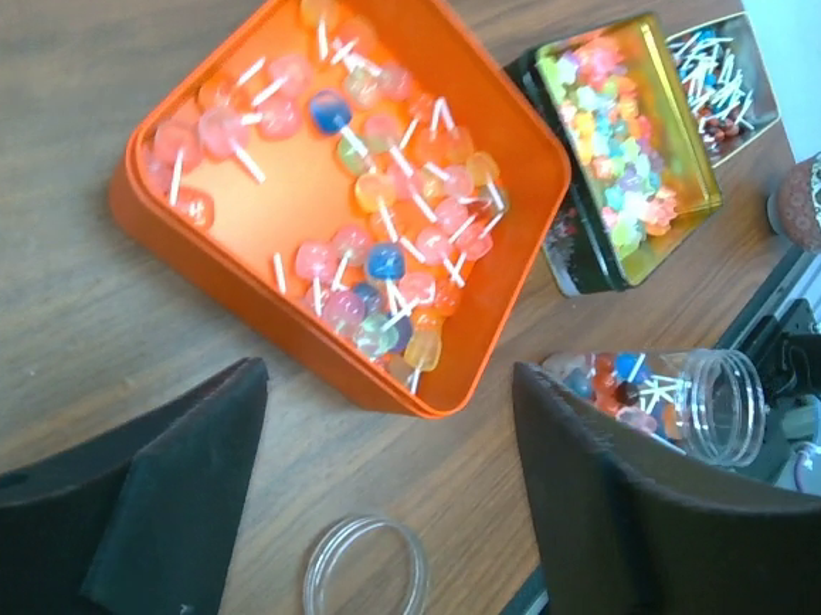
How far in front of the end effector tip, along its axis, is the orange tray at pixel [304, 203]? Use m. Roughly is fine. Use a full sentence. Along where the gripper points, the separation between its tips and the orange tray at pixel [304, 203] is 0.14 m.
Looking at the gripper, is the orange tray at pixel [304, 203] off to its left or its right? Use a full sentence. With respect to the fingers, the orange tray at pixel [304, 203] is located on the left.
